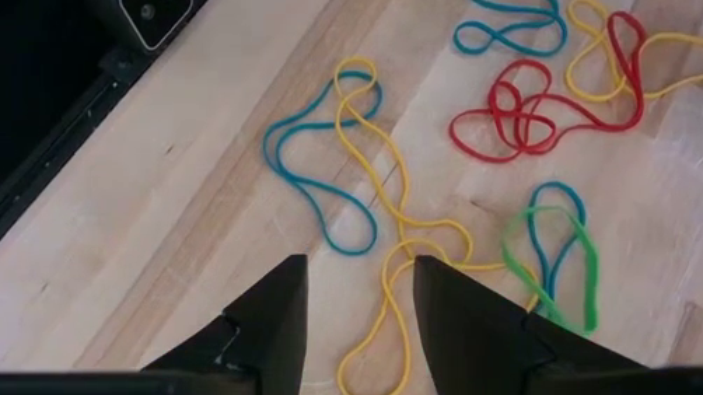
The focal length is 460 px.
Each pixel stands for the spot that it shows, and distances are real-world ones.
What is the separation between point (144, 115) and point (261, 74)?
6.9 cm

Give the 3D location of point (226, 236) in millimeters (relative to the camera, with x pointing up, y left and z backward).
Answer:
(-20, 65, -232)

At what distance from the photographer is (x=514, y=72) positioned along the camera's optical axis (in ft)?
0.912

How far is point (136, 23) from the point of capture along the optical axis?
230mm

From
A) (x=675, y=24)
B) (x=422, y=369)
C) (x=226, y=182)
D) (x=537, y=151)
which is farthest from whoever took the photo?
(x=675, y=24)

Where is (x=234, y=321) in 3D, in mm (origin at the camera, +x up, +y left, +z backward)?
(-19, 18, -69)

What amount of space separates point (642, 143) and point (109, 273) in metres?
0.300

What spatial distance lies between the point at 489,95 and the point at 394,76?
5.7 centimetres

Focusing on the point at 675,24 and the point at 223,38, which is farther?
the point at 675,24

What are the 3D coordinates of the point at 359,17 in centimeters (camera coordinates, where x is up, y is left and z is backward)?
(11.1, -0.4, -28.2)

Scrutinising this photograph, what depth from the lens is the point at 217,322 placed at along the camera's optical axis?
0.226 feet

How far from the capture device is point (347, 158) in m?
0.251

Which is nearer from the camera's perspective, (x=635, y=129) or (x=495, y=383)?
(x=495, y=383)

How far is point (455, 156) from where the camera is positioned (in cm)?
25.7

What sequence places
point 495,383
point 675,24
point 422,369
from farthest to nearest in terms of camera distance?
point 675,24
point 422,369
point 495,383

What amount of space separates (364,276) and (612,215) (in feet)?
0.460

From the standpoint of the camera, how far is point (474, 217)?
0.246 meters

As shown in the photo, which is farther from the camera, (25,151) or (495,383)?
(25,151)

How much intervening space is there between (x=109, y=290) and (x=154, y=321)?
0.091ft

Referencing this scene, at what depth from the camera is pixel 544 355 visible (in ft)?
0.211

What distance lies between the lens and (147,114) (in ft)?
0.822

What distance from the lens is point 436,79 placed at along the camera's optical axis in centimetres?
27.2
